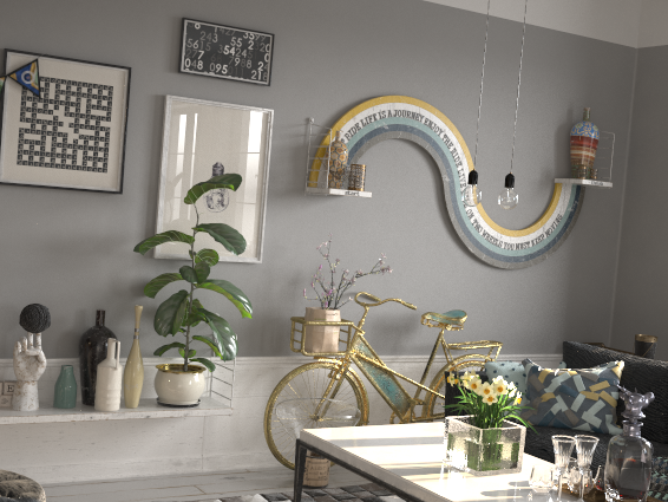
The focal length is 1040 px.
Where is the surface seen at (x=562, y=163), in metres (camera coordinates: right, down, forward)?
(1.44, -0.55, 6.50)

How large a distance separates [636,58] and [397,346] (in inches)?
100

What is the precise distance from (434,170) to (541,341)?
53.8 inches

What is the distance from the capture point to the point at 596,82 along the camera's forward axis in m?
6.59

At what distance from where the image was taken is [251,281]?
553 centimetres

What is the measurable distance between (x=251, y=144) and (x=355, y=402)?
4.88ft

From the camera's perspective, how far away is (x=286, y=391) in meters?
5.47

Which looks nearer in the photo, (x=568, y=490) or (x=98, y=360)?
(x=568, y=490)

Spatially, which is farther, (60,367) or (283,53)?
(283,53)

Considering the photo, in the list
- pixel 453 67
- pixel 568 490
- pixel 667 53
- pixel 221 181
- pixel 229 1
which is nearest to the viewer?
pixel 568 490

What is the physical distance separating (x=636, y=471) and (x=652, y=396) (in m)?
0.26

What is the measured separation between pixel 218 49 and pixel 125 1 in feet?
1.64

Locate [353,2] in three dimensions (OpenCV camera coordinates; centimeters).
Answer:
(11, -134, 569)

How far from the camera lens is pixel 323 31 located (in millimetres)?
5617

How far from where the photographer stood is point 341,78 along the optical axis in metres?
5.69

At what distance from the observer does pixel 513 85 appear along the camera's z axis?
6268mm

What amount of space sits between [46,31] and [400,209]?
6.94ft

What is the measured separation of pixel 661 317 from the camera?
6.43 m

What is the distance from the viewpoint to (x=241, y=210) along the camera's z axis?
17.9ft

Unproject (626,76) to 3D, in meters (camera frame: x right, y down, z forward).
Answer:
(1.91, -1.15, 6.71)

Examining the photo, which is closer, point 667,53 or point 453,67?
point 453,67

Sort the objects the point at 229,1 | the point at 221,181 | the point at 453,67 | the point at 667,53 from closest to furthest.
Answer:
the point at 221,181
the point at 229,1
the point at 453,67
the point at 667,53

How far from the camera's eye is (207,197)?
17.6 ft
